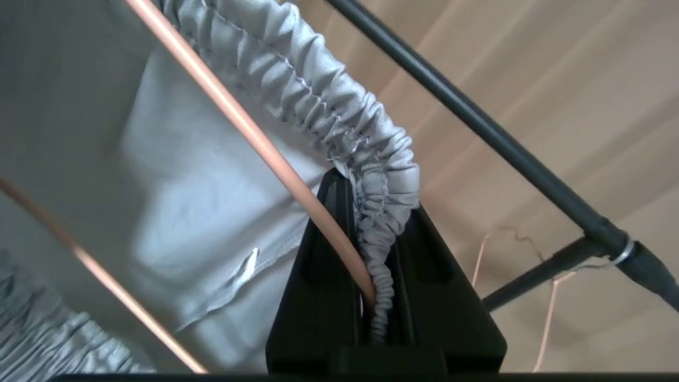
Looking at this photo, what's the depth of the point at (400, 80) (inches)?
That's 21.8 in.
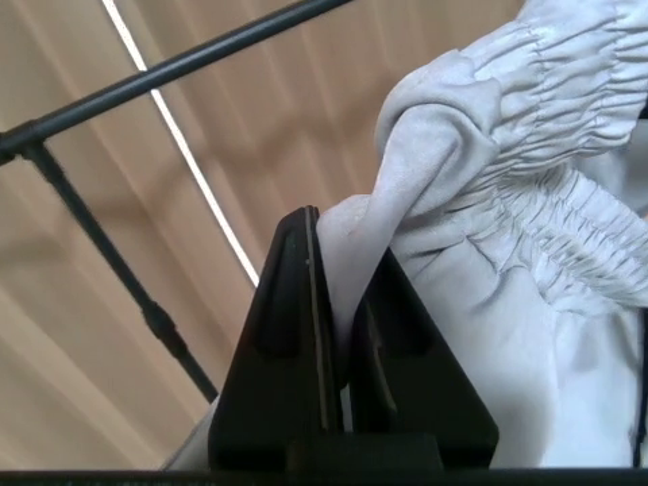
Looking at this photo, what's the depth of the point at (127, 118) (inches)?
That's 24.4 in.
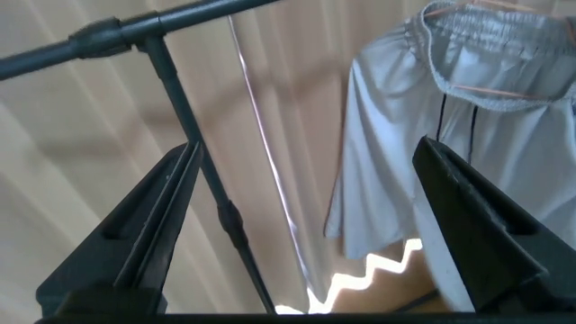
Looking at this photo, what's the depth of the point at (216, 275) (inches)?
That's 30.8 in.
